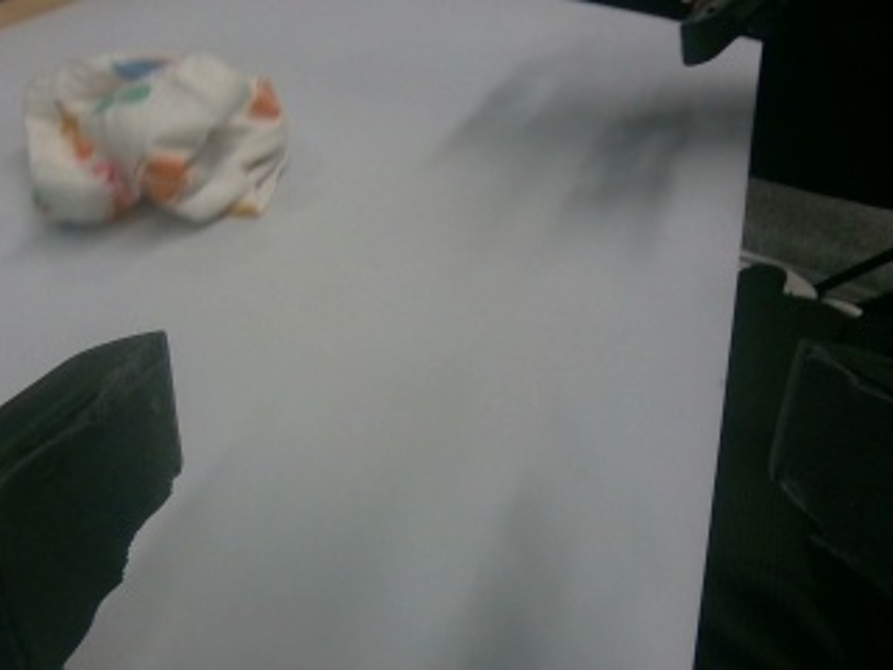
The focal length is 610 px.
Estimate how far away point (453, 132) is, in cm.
35.7
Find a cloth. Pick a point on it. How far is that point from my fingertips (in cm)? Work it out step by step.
Where the fingertips would meet: pixel (470, 375), depth ≈ 11.4 cm
Cloth: pixel (154, 135), depth ≈ 24.5 cm
Ahead = object depth - fingertip depth = 24.5 - 11.4 = 13.1 cm
Right of the fingertips ≈ -11.7 cm
Down from the fingertips ≈ -8.9 cm
Total distance = sqrt(ahead^2 + right^2 + down^2) = sqrt(13.1^2 + (-11.7)^2 + (-8.9)^2) = 19.7 cm
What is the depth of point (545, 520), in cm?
18.8
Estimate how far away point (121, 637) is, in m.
0.156
